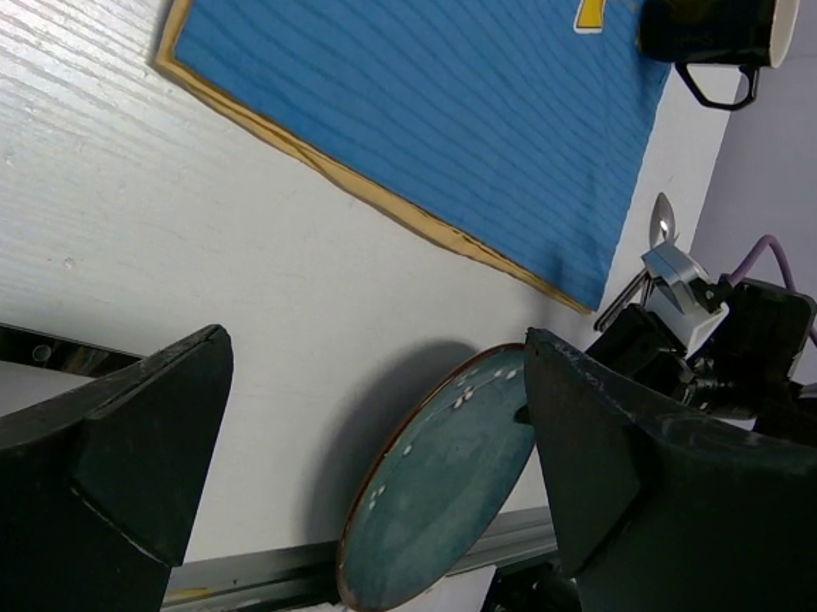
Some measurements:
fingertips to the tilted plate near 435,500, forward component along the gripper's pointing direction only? 2.0in.
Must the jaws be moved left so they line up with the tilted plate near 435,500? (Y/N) N.
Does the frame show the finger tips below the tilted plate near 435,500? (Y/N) N.
